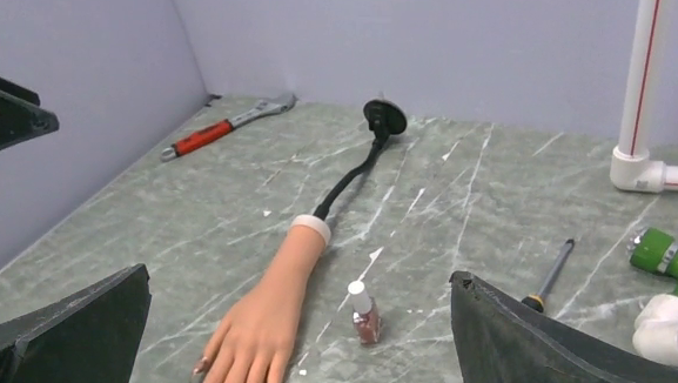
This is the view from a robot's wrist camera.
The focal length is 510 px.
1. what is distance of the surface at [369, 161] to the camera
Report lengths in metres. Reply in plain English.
0.712m or so.
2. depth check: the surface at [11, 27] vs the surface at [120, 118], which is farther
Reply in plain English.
The surface at [120, 118] is the more distant one.
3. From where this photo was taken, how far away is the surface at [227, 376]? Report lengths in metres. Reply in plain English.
Approximately 0.467m.
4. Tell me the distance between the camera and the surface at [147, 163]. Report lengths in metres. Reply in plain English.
The depth is 0.868m.
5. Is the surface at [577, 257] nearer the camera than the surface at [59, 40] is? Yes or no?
yes
